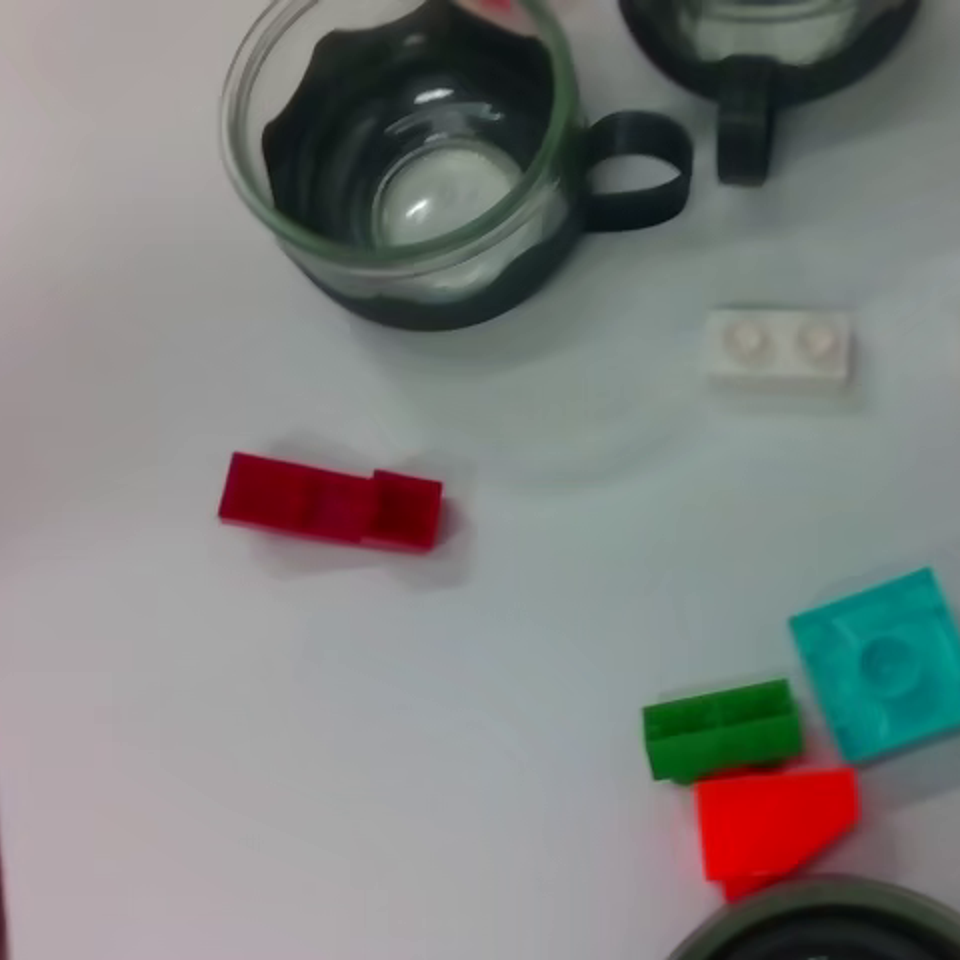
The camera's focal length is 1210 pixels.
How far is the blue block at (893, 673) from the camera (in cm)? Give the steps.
Actual size ≈ 3.3 cm
Endpoints: (863, 593), (919, 743)
Size in the image = √((919 − 863)² + (743 − 593)²) = 160 px
Depth = focal length × actual size / size in the image = 1210 × 3.3 / 160 = 25.0 cm
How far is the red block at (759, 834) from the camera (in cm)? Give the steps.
Actual size ≈ 3.1 cm
Endpoints: (703, 841), (854, 823)
Size in the image = √((854 − 703)² + (841 − 823)²) = 152 px
Depth = focal length × actual size / size in the image = 1210 × 3.1 / 152 = 24.7 cm
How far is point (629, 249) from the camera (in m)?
0.300
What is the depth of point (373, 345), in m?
0.302
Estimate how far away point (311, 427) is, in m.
0.298
